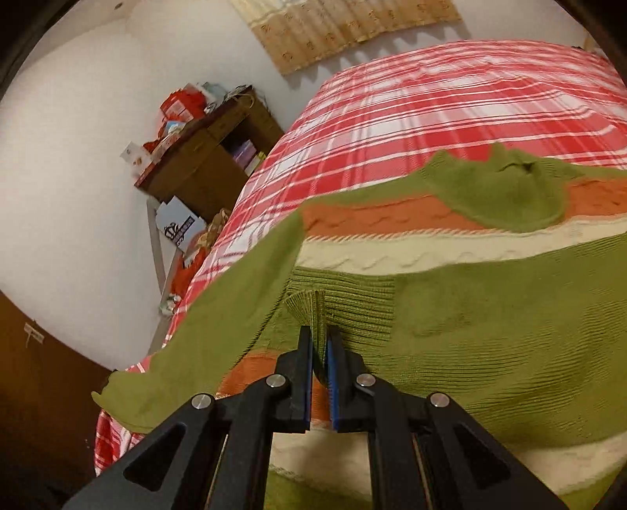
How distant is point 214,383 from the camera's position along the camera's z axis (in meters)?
0.147

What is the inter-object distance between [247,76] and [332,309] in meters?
2.172

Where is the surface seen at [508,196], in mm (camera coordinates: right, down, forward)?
(123, -47, 112)

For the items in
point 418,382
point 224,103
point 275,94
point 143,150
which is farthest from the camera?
point 275,94

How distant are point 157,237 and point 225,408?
5.565ft

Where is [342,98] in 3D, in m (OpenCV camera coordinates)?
(0.063, -0.393, 0.450)

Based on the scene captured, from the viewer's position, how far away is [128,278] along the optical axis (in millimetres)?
1171

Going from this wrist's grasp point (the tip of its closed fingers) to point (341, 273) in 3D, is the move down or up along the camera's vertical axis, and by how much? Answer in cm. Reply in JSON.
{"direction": "up", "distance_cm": 3.4}

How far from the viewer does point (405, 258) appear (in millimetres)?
135

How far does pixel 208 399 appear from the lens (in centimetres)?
6.2

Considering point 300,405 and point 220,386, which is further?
point 220,386

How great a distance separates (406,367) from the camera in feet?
0.331

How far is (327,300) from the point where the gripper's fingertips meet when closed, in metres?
0.022

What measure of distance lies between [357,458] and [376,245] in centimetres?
12.4

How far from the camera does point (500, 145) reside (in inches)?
5.39

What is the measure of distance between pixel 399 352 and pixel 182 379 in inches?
6.95

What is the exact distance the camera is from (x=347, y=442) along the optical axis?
94mm

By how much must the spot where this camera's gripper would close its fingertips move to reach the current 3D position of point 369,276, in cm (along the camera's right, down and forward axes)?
(3.0, -3.3, 0.8)

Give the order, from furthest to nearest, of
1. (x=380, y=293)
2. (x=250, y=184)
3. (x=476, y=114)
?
(x=250, y=184) → (x=476, y=114) → (x=380, y=293)

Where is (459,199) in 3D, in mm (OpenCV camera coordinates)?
(96, -47, 135)

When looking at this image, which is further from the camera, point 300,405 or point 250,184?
point 250,184

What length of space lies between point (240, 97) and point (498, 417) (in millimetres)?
2013

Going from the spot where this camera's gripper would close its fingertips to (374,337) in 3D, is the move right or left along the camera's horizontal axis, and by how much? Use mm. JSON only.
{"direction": "right", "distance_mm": 29}

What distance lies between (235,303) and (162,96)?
2.223m

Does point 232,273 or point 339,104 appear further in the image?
point 339,104

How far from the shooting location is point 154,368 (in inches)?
8.65

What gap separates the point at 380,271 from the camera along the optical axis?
137 millimetres
